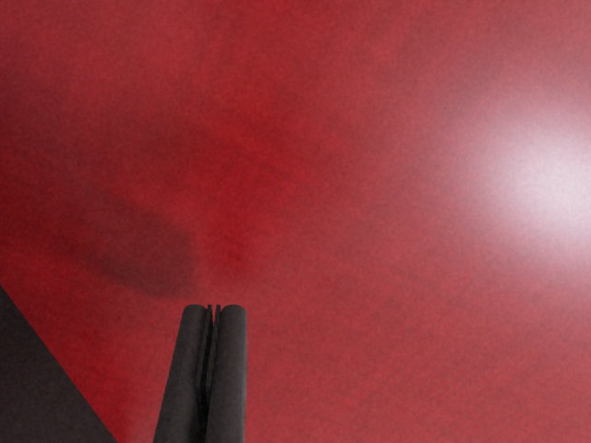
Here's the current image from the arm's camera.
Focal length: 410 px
1. From the camera's viewpoint, is the spot at (117, 11) closer in than the spot at (311, 293)? Return a boolean.
True
2. Find the distance between the spot at (75, 328) and the camera. Report lengths in centimeters.
Approximately 11.4 centimetres
3. Is the distance from the camera to the spot at (330, 416) smaller than the distance from the camera to the spot at (192, 45)? Return a boolean.
False
4. Between the spot at (75, 328) and the spot at (330, 416), how far is it (centimeters)?
Approximately 8.5 centimetres
5. For this image, determine the depth of the spot at (42, 73). Report lengths in centimeters.
Approximately 7.7 centimetres
6. In this picture, how far from the camera is the spot at (215, 171) (centimeters)?
Approximately 8.9 centimetres
7. dist the spot at (215, 171) to the spot at (117, 11) (centimeters)?
Approximately 3.5 centimetres
